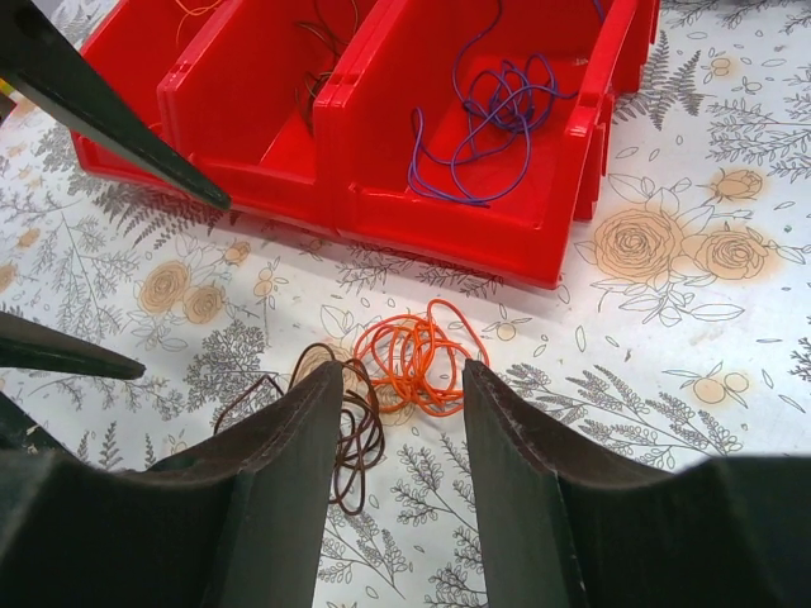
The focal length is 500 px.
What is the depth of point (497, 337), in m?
0.244
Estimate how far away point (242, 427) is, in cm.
9.3
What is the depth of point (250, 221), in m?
0.334
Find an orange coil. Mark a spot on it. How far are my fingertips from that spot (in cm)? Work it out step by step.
Where the fingertips would meet: at (401, 373), depth: about 14.9 cm
Orange coil: at (403, 342), depth: about 25.2 cm
Forward = object depth - fingertip depth = 25.2 - 14.9 = 10.3 cm
Right of the fingertips: about 0.0 cm
Down from the fingertips: about -0.3 cm
Distance = sqrt(forward^2 + right^2 + down^2) = sqrt(10.3^2 + 0.0^2 + (-0.3)^2) = 10.3 cm
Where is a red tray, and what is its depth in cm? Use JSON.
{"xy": [212, 94], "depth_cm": 30.3}
